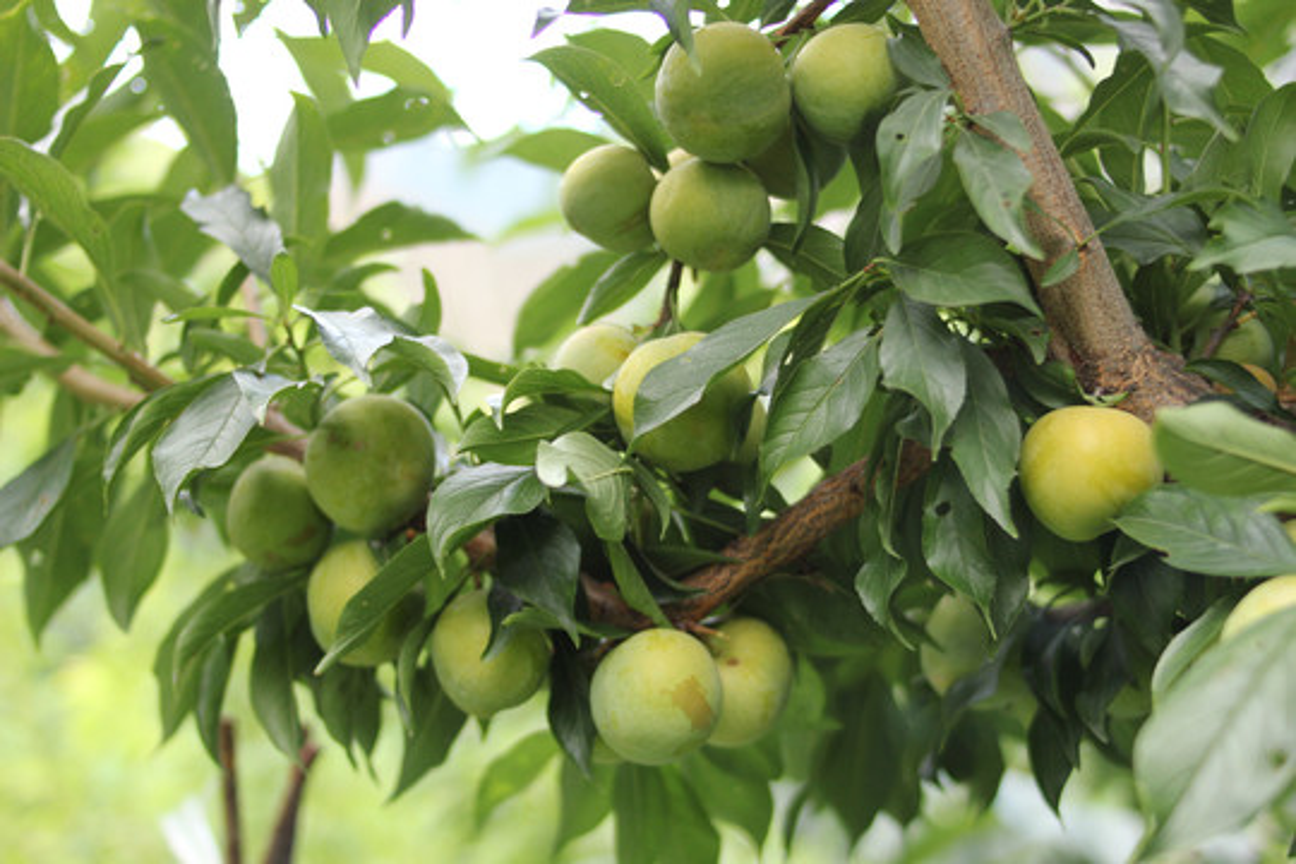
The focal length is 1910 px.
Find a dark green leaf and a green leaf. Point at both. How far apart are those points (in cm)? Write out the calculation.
Dark green leaf: pixel (706, 363), depth ≈ 60.2 cm
Green leaf: pixel (987, 438), depth ≈ 58.0 cm
Gap in the image plane ≈ 8.8 cm
Depth gap = 60.2 − 58.0 = 2.2 cm
Straight-line distance = √(gap in the image plane² + depth gap²) = √(8.8² + 2.2²) = 9.1 cm
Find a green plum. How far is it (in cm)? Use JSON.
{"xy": [370, 464], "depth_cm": 69.2}
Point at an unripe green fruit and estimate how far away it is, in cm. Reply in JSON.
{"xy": [723, 94], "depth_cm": 63.4}
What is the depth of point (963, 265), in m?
0.58
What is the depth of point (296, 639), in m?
0.76
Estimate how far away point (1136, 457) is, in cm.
58.0
